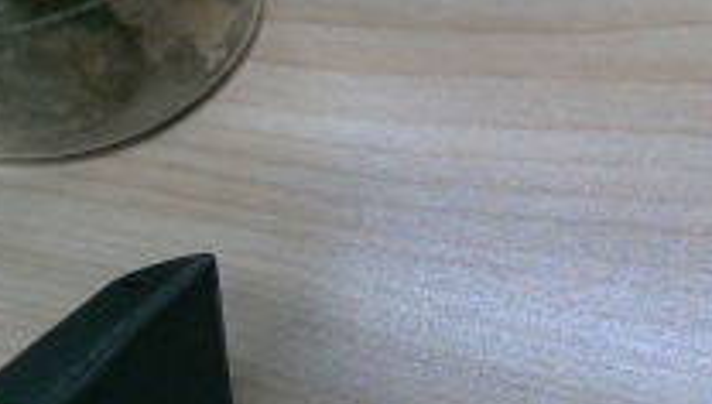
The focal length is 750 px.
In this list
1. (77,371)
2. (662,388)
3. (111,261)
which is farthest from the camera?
(111,261)

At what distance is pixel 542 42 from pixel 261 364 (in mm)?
71

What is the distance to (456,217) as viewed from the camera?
4.38 inches

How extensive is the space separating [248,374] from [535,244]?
44 millimetres

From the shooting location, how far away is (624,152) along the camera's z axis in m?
0.113

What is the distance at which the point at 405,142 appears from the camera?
12.0 centimetres

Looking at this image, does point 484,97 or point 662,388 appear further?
point 484,97

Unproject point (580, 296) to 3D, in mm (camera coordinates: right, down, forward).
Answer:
(32, 13, 101)

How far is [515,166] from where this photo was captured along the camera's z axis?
114 millimetres

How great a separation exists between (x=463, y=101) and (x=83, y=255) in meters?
0.063

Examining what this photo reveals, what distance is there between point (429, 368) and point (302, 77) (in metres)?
0.057

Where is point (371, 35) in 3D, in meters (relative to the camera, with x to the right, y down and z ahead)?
(0.003, -0.029, 0.133)

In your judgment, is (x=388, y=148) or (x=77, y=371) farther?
(x=388, y=148)

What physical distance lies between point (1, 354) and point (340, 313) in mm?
47

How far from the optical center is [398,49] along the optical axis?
13.1 cm

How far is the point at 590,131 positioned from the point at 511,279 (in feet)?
0.097

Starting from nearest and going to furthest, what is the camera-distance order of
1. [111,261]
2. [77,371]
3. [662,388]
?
[77,371] → [662,388] → [111,261]

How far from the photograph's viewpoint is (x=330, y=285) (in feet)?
0.356

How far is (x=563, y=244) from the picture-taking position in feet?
0.347

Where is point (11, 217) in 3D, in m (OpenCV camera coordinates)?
(-0.052, 0.003, 0.123)

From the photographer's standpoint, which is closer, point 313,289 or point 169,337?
point 169,337

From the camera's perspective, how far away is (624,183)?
110 mm

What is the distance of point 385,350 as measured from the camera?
102 millimetres
